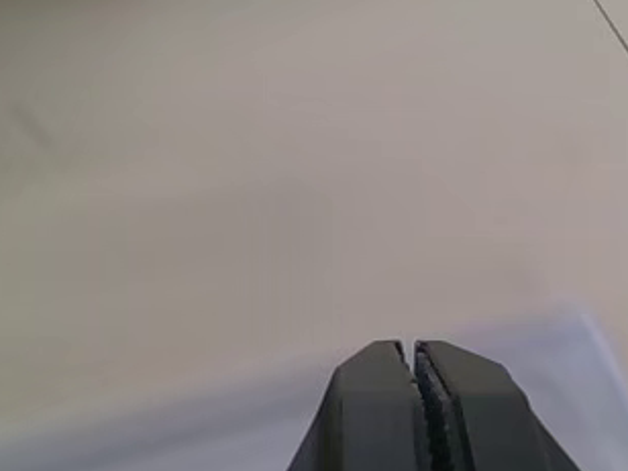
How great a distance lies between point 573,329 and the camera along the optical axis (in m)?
0.18

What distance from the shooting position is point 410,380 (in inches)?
3.18

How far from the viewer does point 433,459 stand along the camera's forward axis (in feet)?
0.23

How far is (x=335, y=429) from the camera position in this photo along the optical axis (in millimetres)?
72

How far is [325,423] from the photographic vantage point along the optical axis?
2.94 inches

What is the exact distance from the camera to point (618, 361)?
0.18m

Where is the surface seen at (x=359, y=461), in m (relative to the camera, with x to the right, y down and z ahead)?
(0.004, 0.019, 0.067)

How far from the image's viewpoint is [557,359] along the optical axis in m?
0.17

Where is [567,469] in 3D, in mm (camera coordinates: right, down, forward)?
(22, 20, 67)

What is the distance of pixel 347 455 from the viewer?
0.220 ft

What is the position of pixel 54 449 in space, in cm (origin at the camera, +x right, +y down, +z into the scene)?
(-4.5, 3.7, 13.7)

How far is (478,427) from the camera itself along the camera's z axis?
0.228 feet
